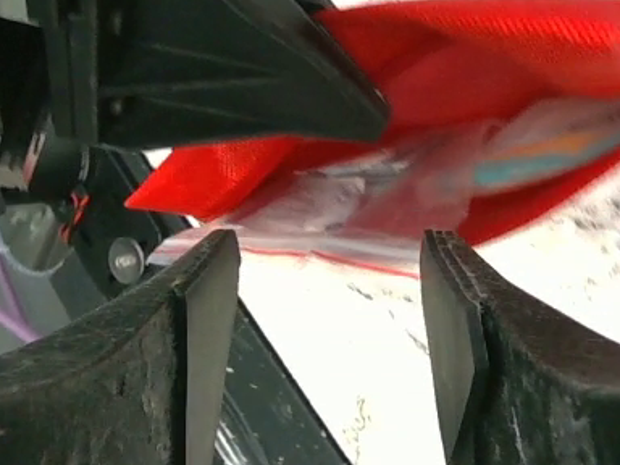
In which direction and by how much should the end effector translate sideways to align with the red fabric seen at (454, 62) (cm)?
Estimate: 3.3 cm right.
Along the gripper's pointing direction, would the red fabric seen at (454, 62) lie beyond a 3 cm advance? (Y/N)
Y.
